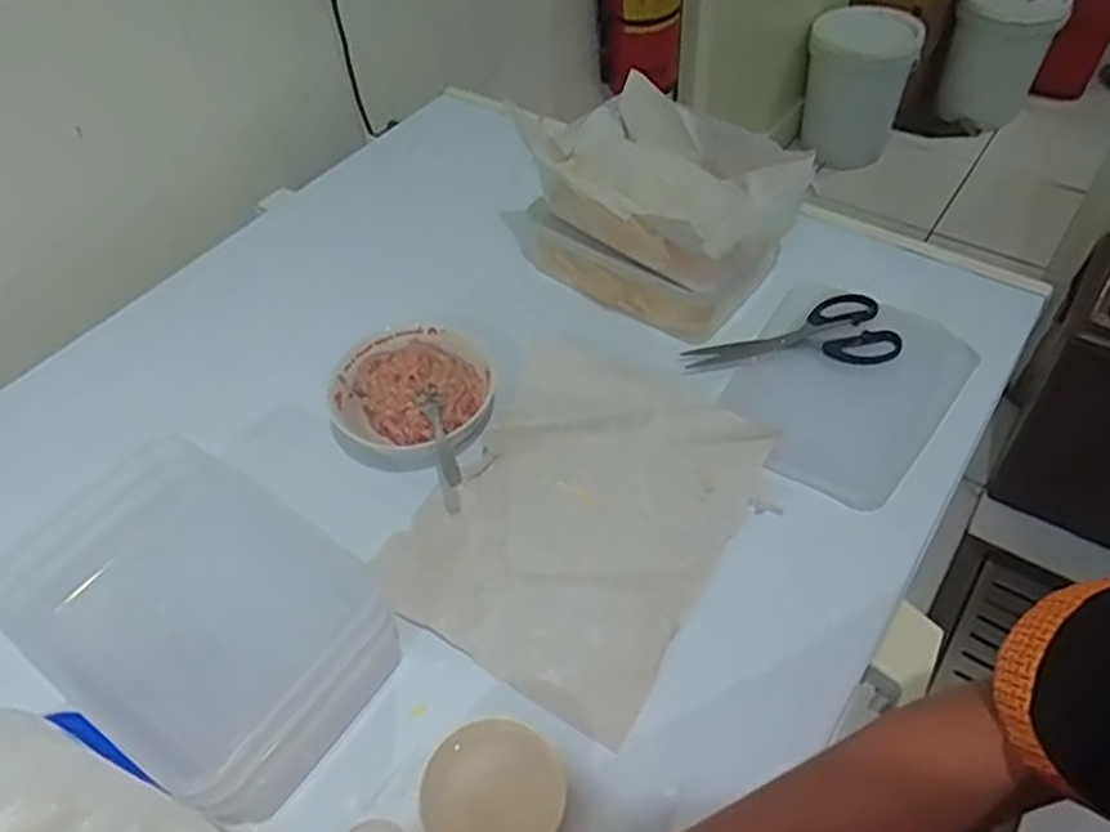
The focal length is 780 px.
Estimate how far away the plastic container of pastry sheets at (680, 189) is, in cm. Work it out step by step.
Opposite edges: (511, 111), (783, 237)
Actual size across the line of sight ≈ 30.0 cm
Apparent size = √((783 − 511)² + (237 − 111)²) = 300 px
Depth = focal length × actual size / apparent size = 780 × 30.0 / 300 = 78.0 cm
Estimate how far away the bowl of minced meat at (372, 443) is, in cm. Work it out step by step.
Opposite edges: (327, 397), (493, 397)
Actual size across the line of sight ≈ 15.2 cm
Apparent size = 493 − 327 = 166 px
Depth = focal length × actual size / apparent size = 780 × 15.2 / 166 = 71.4 cm
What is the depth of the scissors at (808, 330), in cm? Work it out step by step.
Opposite edges: (681, 353), (902, 346)
Actual size across the line of sight ≈ 20.9 cm
Apparent size = √((902 − 681)² + (353 − 346)²) = 221 px
Depth = focal length × actual size / apparent size = 780 × 20.9 / 221 = 73.8 cm
